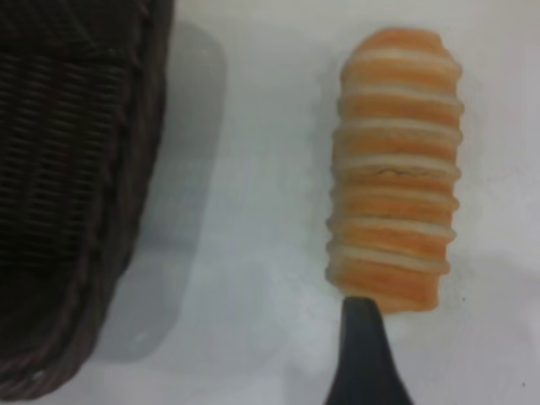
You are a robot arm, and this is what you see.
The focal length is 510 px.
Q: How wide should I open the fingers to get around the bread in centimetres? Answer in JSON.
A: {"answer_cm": 6.3}
